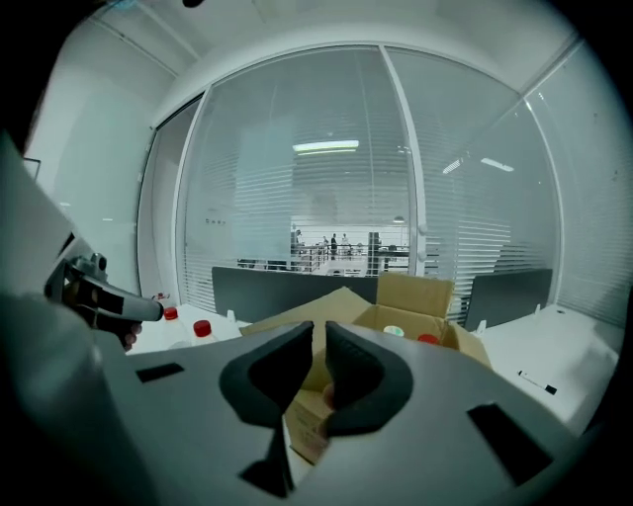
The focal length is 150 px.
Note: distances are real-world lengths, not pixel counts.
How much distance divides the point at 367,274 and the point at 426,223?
0.977 ft

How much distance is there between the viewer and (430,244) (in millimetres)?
479

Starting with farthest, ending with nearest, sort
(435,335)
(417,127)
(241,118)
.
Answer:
(241,118), (417,127), (435,335)

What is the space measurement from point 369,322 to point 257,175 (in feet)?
2.399

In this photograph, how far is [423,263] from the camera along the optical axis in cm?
47.1

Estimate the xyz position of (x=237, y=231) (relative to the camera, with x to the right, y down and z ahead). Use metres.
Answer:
(-0.387, -0.078, 0.671)

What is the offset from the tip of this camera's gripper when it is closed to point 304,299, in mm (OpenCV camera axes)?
(-44, 142, 430)

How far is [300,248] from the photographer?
2.033 feet

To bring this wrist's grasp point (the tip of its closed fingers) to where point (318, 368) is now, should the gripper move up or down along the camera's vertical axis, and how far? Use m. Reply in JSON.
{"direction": "down", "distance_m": 0.127}

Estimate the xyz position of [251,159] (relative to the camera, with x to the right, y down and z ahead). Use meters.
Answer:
(-0.323, -0.432, 0.633)

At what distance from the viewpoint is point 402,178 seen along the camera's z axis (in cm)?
50.7

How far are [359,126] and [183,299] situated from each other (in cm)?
134.4

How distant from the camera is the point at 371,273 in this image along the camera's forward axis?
1.849 feet

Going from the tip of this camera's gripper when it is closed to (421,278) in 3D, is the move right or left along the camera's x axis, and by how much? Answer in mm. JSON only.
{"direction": "right", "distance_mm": 236}

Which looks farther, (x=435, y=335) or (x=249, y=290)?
(x=249, y=290)

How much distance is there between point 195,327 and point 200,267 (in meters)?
0.692

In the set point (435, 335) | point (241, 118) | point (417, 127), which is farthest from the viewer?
point (241, 118)

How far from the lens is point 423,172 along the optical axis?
47.2 cm

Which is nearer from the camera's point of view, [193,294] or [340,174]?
[340,174]

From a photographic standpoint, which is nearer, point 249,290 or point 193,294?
point 249,290

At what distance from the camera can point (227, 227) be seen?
2.231ft

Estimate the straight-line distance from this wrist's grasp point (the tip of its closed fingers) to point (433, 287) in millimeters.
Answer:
306

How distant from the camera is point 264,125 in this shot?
0.609 meters

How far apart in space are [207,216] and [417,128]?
3.649 feet

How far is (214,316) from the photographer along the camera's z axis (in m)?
0.603

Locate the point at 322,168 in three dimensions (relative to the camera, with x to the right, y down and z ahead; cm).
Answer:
(2.1, -32.9, 57.5)

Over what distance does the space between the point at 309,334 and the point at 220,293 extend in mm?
692
